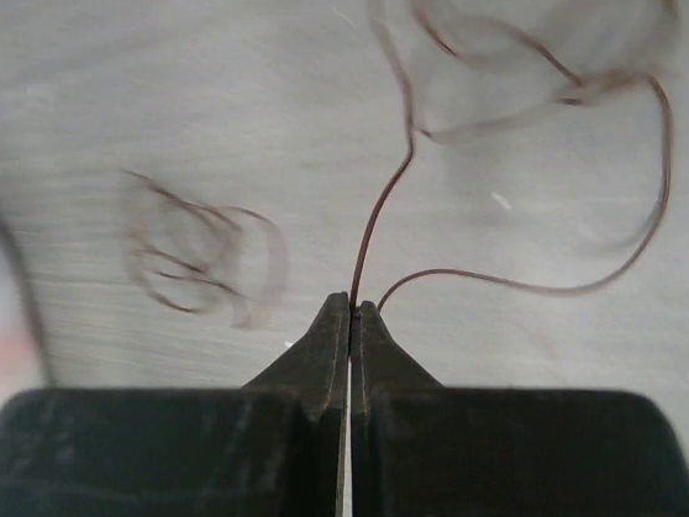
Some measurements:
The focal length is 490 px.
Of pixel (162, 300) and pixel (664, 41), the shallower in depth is pixel (664, 41).
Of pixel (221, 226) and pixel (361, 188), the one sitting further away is pixel (221, 226).
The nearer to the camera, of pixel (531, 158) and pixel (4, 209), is pixel (531, 158).
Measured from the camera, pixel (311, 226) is 11.0 inches away.
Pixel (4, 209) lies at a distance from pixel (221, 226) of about 9.7 inches.
